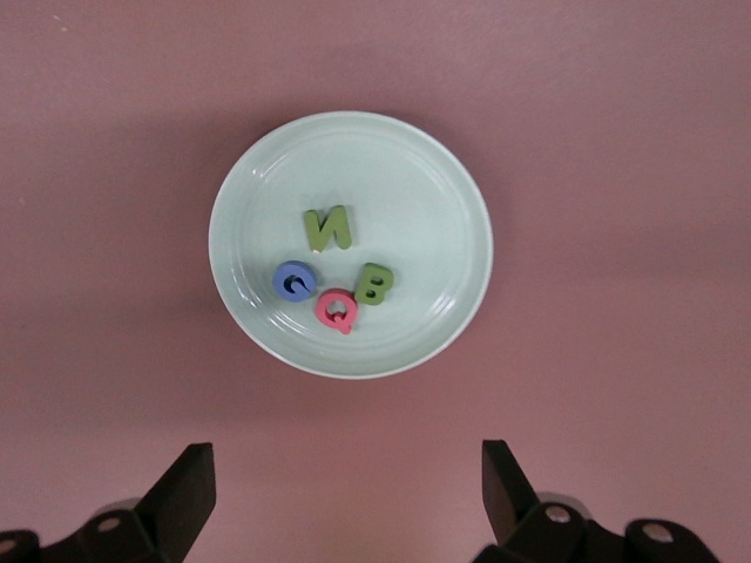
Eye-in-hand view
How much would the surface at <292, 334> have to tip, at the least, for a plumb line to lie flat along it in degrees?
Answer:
62
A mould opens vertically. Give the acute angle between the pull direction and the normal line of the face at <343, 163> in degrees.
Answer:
5
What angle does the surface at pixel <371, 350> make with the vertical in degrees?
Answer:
59
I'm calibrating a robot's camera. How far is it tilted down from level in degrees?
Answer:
67
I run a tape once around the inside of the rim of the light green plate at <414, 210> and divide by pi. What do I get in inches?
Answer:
7
